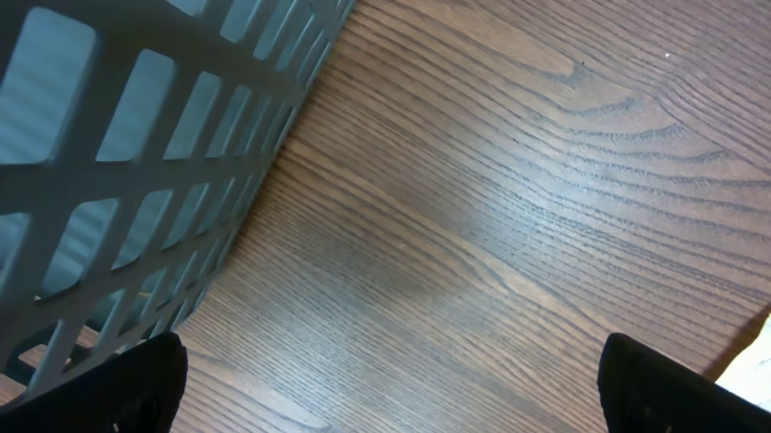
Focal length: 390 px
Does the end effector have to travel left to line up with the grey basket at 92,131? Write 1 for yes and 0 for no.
1
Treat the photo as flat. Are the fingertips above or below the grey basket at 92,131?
below
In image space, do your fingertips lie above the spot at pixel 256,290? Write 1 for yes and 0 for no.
0
